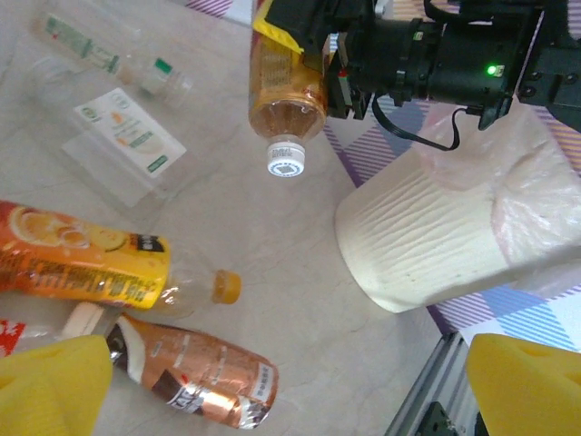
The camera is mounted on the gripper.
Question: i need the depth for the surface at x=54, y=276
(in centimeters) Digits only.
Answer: 22.9

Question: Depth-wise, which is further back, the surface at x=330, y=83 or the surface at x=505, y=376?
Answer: surface at x=330, y=83

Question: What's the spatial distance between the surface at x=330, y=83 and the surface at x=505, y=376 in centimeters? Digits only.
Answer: 25.7

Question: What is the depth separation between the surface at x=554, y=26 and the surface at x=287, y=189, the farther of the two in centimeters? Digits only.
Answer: 32.0

